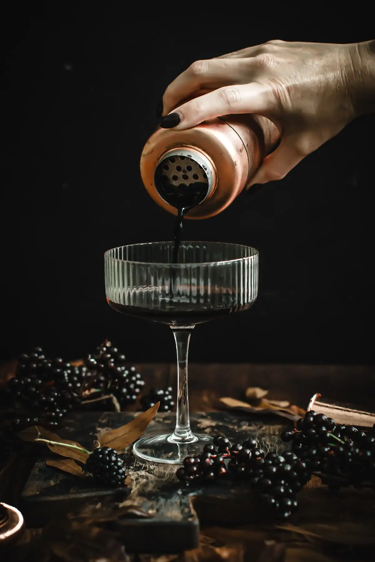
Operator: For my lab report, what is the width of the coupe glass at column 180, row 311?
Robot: 9.6cm
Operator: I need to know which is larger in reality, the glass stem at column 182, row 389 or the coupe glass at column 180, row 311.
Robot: the coupe glass
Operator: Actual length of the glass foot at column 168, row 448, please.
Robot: 5.8cm
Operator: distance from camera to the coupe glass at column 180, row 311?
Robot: 66.1cm
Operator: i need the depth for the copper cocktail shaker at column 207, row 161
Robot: 64.7cm
